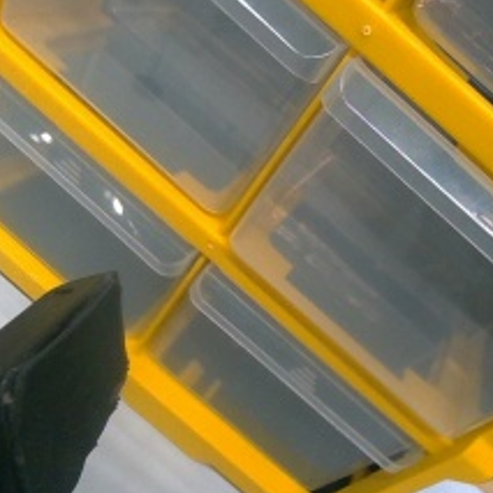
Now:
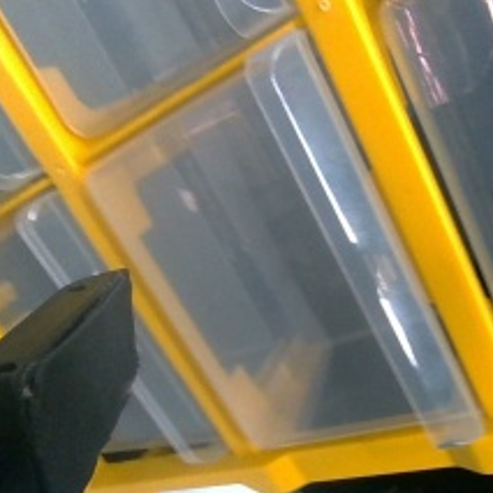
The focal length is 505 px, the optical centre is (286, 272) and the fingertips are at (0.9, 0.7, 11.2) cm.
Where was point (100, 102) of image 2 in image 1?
[222, 185]
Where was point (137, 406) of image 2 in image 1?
[336, 435]
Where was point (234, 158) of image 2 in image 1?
[343, 197]
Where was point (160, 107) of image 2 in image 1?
[268, 170]
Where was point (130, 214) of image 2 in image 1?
[273, 262]
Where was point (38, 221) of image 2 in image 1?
[205, 292]
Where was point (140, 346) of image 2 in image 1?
[314, 372]
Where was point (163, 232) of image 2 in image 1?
[304, 270]
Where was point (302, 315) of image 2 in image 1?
[452, 315]
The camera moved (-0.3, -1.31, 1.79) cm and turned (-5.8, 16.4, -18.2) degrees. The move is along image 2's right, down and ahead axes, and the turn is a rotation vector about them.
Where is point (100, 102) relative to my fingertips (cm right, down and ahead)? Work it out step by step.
Match in image 1: (222, 185)
Lens distortion: small
With the camera's turn undone = (222, 185) rotated by (5.8, -16.4, 18.2) degrees = (107, 81)
Parallax in y = 81 - 102 = -21 px
Pixels from centre = 81 - 272 = -191 px
Depth = (focal length · move down - pixels from centre · move ahead) / parallax = (505 · (-1.31) - (-191) · 1.79) / (-21) = (-661.55 - (-341.89)) / (-21) = -319.66 / (-21) = 15.2 cm
Right of the camera = (x - centre x) · depth / focal length = (100 - 286) · 15.2 / 505 = -5.6 cm
Down from the camera = (y - centre y) · depth / focal length = (102 - 272) · 15.2 / 505 = -5.1 cm
Offset = (right, down, depth) - fingertips = (-5.6, -5.1, 15.2) - (0.9, 0.7, 11.2) = (-6.5, -5.8, 4.0) cm
If I closed now, would that point be between the fingertips? no
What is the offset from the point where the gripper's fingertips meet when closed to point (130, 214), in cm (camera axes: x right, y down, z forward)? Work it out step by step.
Match in image 1: (273, 262)
Lens distortion: small
With the camera's turn undone = (273, 262) rotated by (5.8, -16.4, 18.2) degrees = (137, 182)
Parallax in y = 182 - 214 = -32 px
Pixels from centre = 182 - 272 = -90 px
Depth = (focal length · move down - pixels from centre · move ahead) / parallax = (505 · (-1.31) - (-90) · 1.79) / (-32) = (-661.55 - (-161.1)) / (-32) = -500.45 / (-32) = 15.6 cm
Right of the camera = (x - centre x) · depth / focal length = (130 - 286) · 15.6 / 505 = -4.8 cm
Down from the camera = (y - centre y) · depth / focal length = (214 - 272) · 15.6 / 505 = -1.8 cm
Offset = (right, down, depth) - fingertips = (-4.8, -1.8, 15.6) - (0.9, 0.7, 11.2) = (-5.7, -2.5, 4.4) cm
If I closed now, would that point be between the fingertips? no
